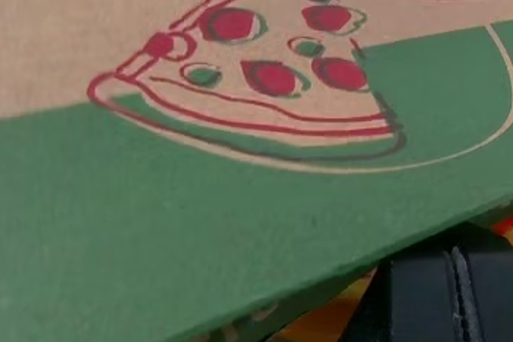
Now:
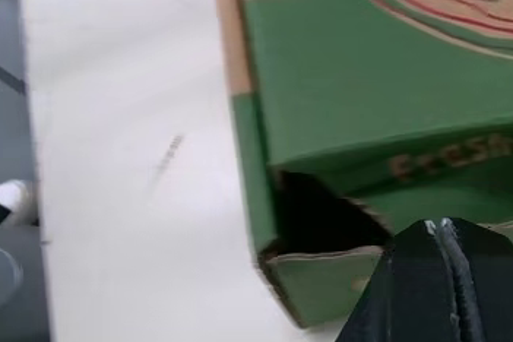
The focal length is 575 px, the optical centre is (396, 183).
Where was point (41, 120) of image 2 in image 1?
out of view
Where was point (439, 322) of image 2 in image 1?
on the gripper
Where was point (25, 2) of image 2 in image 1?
out of view
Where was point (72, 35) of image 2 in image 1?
out of view
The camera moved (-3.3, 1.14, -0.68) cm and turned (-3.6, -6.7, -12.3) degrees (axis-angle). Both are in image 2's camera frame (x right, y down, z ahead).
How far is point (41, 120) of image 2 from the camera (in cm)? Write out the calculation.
Match in image 1: out of view, so can't triangulate
Estimated depth ≈ 21.1 cm
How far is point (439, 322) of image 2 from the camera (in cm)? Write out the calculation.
Match in image 1: it moves with the camera, so can't triangulate
Estimated depth ≈ 6.8 cm
